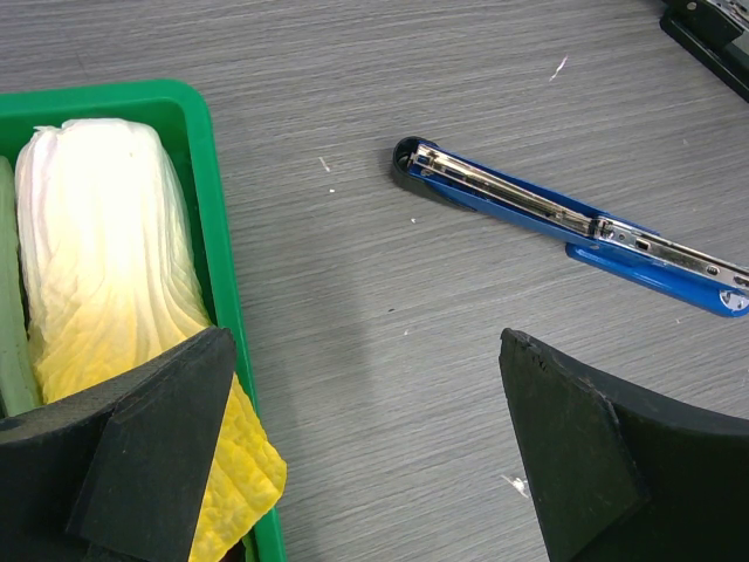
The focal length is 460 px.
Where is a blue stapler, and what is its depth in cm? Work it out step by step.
Location: (604, 240)
Opposite edges: (566, 242), (582, 202)
Apparent span = sqrt((582 - 566)^2 + (242 - 202)^2) = 43 px
Physical span ≈ 2.8 cm
Distance = focal length * physical span / apparent span = 460 * 2.8 / 43 = 30.0 cm
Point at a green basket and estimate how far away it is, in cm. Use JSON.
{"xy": [162, 104], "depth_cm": 22.1}
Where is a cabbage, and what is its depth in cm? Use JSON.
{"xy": [112, 287], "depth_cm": 19.2}
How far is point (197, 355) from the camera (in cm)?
11.8
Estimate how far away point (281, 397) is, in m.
0.28
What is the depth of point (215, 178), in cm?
22.0
